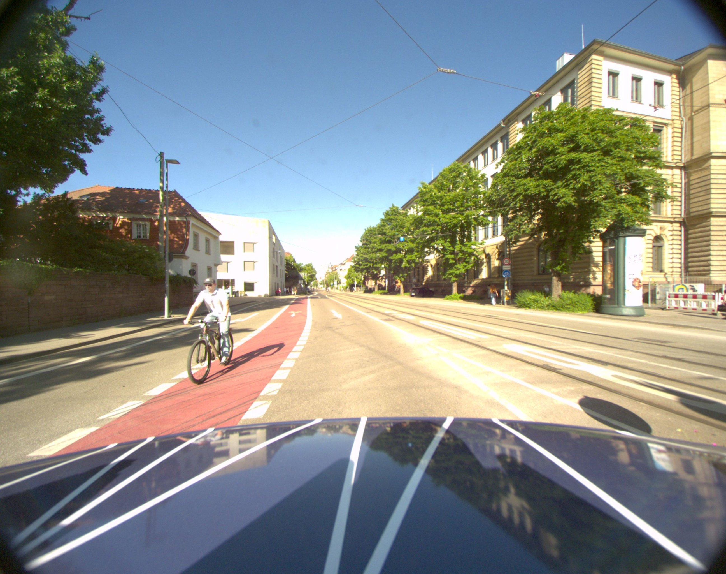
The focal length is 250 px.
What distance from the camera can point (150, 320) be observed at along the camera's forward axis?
1352 centimetres

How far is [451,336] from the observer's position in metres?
8.45

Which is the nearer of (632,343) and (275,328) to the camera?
(632,343)

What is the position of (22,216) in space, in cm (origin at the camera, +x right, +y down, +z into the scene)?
(-1616, -344, 1205)

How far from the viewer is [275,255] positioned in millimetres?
53084

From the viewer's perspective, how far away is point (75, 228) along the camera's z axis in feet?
44.4

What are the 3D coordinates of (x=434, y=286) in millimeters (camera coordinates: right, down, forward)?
(12052, -599, 43687)

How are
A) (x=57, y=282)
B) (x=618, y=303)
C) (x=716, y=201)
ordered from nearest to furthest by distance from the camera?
(x=57, y=282) < (x=618, y=303) < (x=716, y=201)

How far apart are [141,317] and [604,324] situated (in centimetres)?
2392

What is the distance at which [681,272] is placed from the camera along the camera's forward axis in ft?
69.0

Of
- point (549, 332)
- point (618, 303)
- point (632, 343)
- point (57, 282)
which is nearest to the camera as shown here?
point (632, 343)

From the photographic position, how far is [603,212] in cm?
1270

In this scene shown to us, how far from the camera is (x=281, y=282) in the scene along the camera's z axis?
206 feet

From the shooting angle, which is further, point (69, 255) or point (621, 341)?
point (69, 255)

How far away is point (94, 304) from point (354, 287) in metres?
68.5

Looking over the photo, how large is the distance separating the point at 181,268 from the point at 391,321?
2006 centimetres

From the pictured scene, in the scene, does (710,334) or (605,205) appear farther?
(605,205)

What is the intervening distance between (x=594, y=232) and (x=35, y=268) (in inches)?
1060

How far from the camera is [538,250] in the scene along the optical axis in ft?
78.7

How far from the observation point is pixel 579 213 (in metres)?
13.9

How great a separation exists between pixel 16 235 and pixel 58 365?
9.76 metres

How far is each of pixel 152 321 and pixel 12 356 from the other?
6.65 m

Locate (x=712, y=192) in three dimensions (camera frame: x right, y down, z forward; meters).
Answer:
(26.41, -7.39, 19.34)
